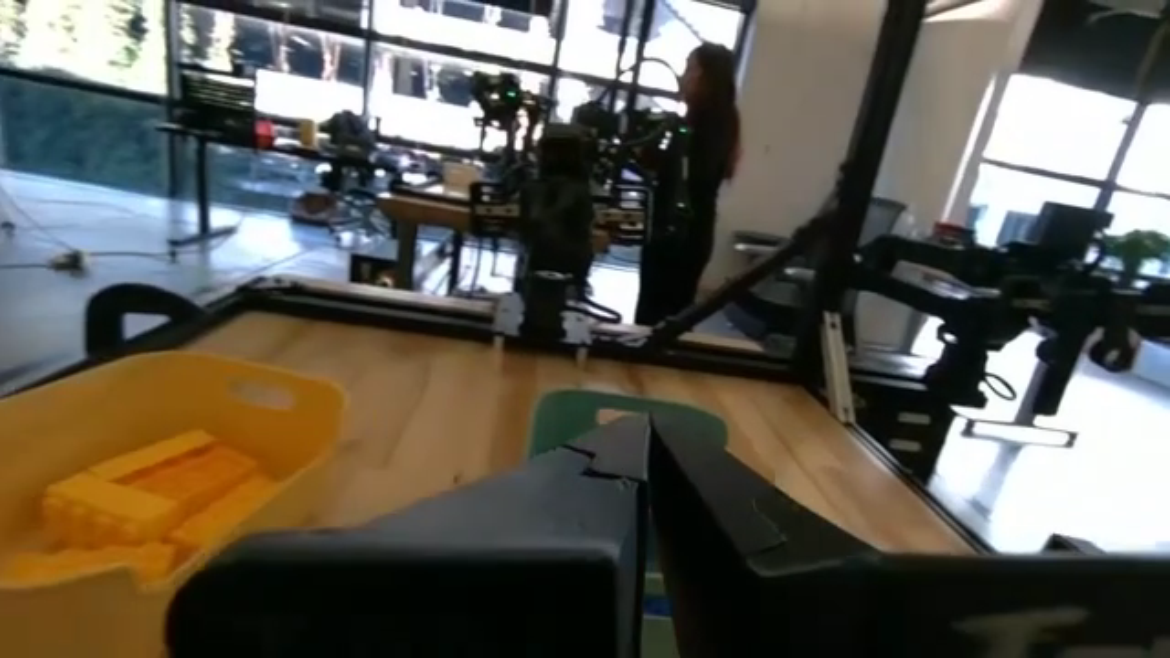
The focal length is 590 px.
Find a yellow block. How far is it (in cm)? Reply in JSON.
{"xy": [99, 514], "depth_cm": 30.5}
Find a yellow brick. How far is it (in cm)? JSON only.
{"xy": [128, 465], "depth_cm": 33.8}
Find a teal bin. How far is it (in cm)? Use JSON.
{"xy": [571, 410], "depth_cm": 44.7}
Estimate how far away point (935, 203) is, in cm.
386.0
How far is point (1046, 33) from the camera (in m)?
4.18
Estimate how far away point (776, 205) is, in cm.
426.2
